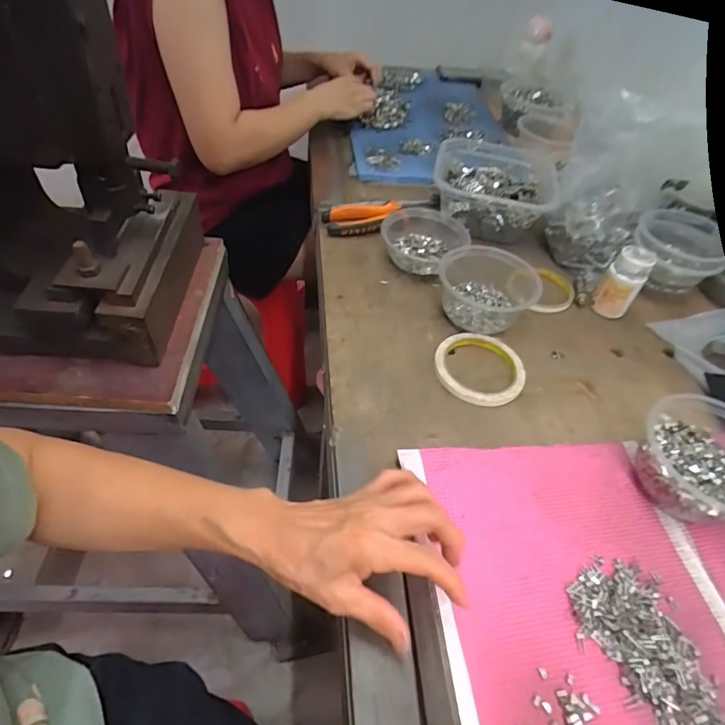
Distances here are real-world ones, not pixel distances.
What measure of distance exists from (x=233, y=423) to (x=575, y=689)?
2.978 feet

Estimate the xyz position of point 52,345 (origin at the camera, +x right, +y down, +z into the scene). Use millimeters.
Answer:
(-329, -19, 509)

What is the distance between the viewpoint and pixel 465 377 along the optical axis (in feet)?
1.68

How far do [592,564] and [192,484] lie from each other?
320 mm

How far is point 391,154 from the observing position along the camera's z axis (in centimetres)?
82.0

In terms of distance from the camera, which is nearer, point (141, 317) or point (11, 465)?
point (11, 465)

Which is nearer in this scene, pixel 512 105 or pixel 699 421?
pixel 699 421

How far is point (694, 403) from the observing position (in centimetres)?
43.8

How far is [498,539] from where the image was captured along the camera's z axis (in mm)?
392

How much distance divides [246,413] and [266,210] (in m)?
0.43

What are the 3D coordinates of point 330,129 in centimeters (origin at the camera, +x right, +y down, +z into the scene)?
(-5.8, -41.6, 85.6)

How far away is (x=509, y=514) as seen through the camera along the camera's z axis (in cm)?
40.6

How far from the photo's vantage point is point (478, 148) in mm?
777

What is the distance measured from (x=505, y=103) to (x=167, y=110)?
2.090ft

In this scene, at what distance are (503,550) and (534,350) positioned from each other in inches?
10.12

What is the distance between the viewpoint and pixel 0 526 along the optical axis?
276 millimetres

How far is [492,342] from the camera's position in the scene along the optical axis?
1.821 feet

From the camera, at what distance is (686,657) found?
1.124ft

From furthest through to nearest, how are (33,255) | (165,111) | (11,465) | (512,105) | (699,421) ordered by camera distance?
(512,105) → (165,111) → (33,255) → (699,421) → (11,465)

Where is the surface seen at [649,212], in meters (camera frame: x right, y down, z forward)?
(0.398, -0.207, 0.664)

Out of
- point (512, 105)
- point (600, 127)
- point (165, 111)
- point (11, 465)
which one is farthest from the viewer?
point (512, 105)

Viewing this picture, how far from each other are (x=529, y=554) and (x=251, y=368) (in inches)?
26.07

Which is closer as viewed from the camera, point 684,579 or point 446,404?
point 684,579
